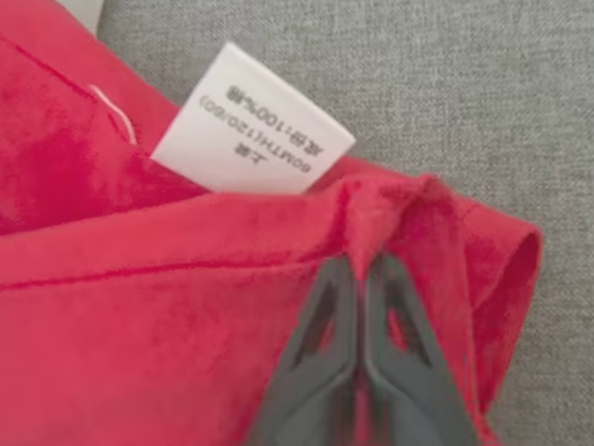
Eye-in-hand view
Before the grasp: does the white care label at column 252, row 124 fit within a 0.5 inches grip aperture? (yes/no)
No

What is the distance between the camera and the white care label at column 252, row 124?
4.1 inches, roughly.

